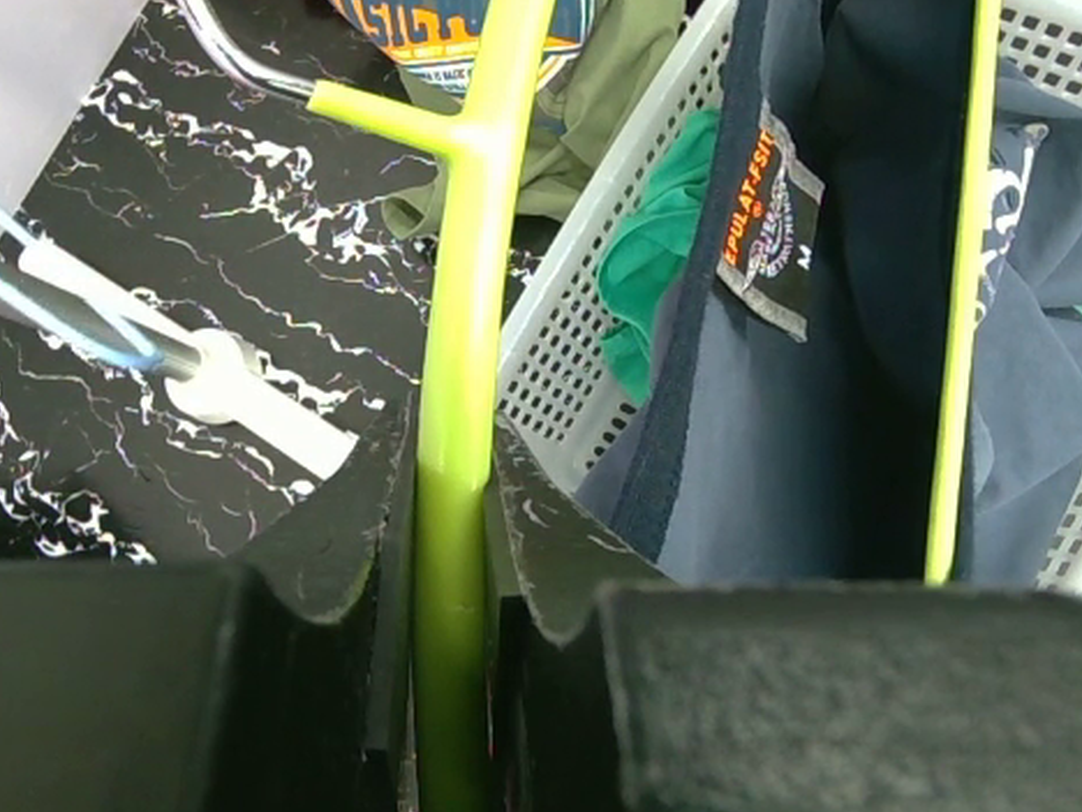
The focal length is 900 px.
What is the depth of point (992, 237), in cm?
34.3
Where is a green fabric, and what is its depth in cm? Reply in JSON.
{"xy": [641, 264], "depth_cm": 46.0}
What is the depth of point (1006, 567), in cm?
36.8
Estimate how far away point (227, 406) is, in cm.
57.0
